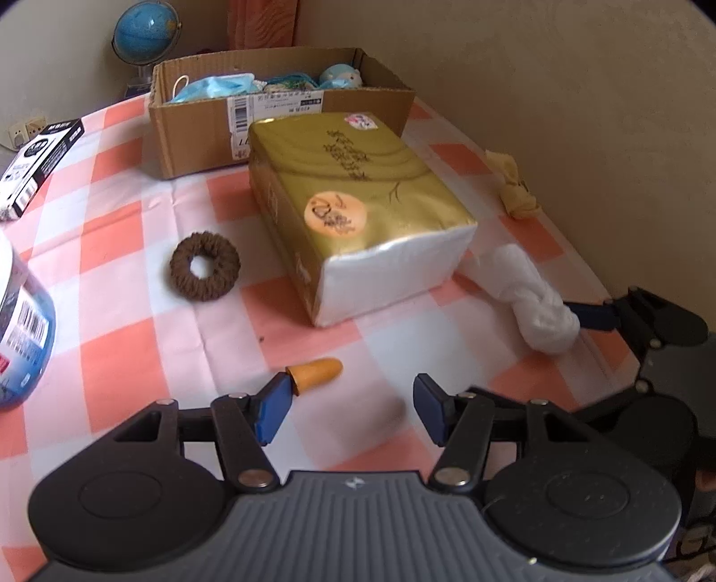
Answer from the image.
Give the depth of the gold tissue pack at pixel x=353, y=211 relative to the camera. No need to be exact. I'd say 155 mm.
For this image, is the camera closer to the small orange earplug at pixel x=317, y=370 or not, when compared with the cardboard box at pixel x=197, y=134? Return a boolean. True
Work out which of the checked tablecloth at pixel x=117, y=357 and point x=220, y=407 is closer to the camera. Closer: point x=220, y=407
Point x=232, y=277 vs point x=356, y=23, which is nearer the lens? Point x=232, y=277 is in front.
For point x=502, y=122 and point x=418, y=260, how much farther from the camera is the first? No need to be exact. 141 mm more distance.
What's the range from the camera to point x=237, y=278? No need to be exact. Approximately 187 mm.
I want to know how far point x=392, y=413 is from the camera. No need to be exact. About 167 mm.
